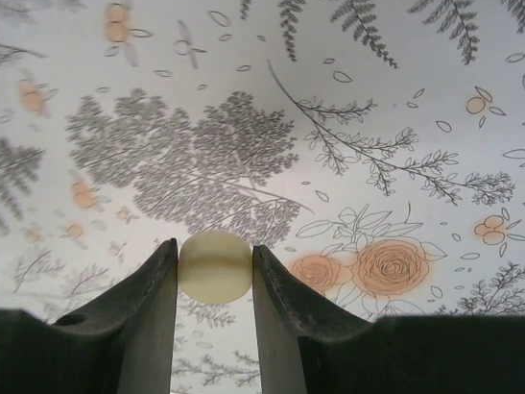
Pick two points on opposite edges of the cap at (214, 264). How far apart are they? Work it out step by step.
True size ~ 2.9 cm
Opposite edges: (214, 231), (214, 304)
Apparent size = 304 - 231 = 73 px
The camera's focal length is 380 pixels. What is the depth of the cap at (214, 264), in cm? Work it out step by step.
Distance = focal length * true size / apparent size = 380 * 2.9 / 73 = 15.1 cm
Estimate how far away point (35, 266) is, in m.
0.254
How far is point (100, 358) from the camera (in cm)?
5.2
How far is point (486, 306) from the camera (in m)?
0.211
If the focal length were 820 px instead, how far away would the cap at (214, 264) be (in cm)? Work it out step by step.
Distance = focal length * true size / apparent size = 820 * 2.9 / 73 = 32.6 cm
